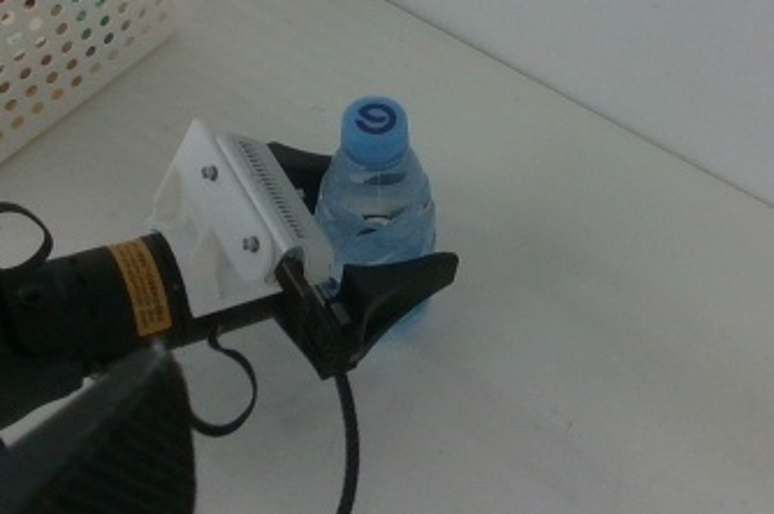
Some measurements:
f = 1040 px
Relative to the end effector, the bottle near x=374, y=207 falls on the left.
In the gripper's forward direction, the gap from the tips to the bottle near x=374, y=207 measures 37.1 cm.
